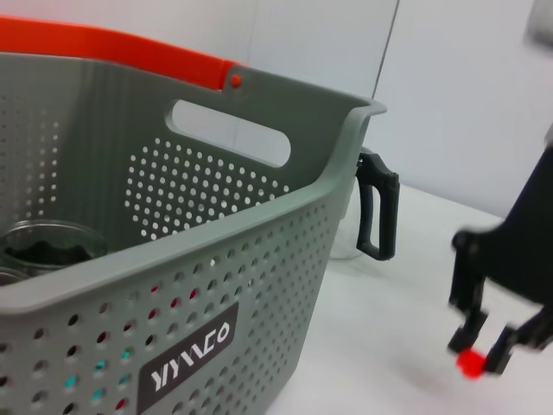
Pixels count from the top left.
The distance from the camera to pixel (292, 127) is 36.6 centimetres.
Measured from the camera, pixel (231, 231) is 18.6 centimetres away.
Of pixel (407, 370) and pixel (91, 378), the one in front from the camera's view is pixel (91, 378).
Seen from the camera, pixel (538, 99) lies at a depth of 80.5 centimetres.
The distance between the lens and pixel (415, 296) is 52.3 centimetres.
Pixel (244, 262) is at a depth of 22.0 centimetres.
